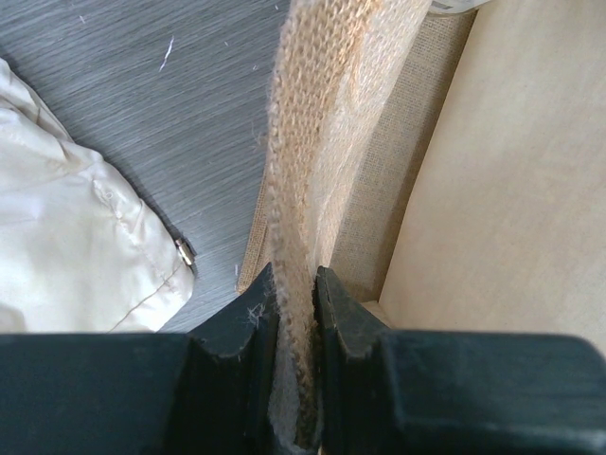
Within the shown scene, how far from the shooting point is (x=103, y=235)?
264 millimetres

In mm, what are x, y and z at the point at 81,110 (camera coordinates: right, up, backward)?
(-158, 84, -261)

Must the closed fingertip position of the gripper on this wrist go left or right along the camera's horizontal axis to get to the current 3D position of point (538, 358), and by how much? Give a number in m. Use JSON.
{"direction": "right", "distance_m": 0.024}

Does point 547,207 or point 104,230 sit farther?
point 104,230

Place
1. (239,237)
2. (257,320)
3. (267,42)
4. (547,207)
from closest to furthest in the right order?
(257,320)
(547,207)
(267,42)
(239,237)

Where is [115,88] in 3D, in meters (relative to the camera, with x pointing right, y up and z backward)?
(-0.132, 0.099, -0.259)

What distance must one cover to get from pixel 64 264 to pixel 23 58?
0.141 metres

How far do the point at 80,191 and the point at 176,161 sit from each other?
0.069 meters

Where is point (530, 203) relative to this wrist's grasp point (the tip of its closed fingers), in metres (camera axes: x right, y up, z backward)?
(0.131, 0.032, -0.059)

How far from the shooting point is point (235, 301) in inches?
3.99

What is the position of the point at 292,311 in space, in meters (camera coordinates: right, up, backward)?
(-0.003, -0.021, -0.093)

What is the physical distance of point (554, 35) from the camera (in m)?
0.205

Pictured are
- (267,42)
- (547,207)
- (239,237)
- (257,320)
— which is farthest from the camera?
(239,237)

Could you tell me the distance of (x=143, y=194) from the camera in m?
0.288

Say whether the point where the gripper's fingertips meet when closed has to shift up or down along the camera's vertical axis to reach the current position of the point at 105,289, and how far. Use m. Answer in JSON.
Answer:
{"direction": "down", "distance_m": 0.027}

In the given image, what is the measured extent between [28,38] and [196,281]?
8.18 inches

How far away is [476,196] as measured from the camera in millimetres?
245

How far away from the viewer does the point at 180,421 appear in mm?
34

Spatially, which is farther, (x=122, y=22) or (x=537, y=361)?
(x=122, y=22)

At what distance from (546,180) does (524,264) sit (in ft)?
0.158

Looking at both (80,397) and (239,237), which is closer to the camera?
(80,397)

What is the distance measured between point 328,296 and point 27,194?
0.228 meters

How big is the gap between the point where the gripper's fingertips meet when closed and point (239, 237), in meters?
0.171

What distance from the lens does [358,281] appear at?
340 millimetres

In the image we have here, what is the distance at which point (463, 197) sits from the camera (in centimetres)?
25.6

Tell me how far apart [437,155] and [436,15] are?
0.101 m

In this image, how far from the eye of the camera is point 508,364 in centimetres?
3.3
